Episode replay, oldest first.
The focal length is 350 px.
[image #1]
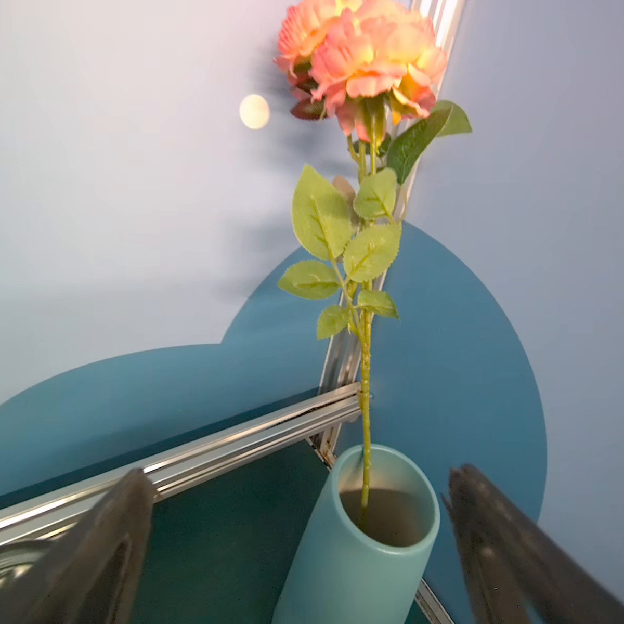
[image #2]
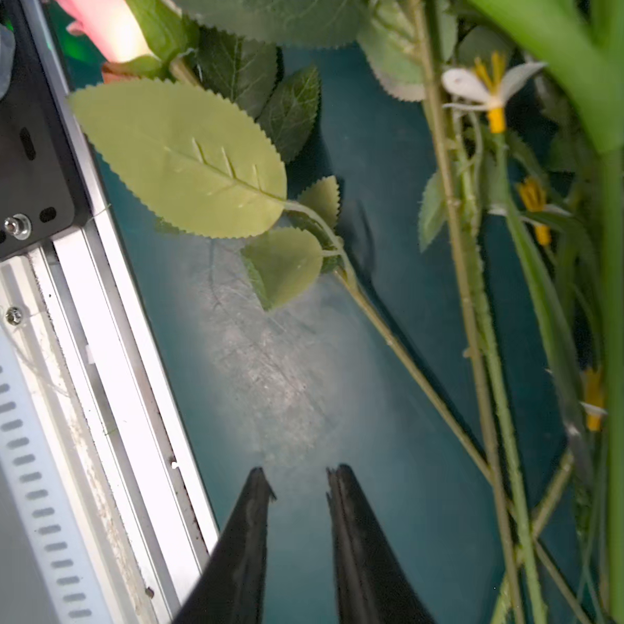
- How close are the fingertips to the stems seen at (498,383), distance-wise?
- The stems seen at (498,383) sits 112 mm from the gripper's fingertips.
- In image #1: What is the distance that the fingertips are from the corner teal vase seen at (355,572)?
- The gap from the gripper tips to the corner teal vase seen at (355,572) is around 161 mm.
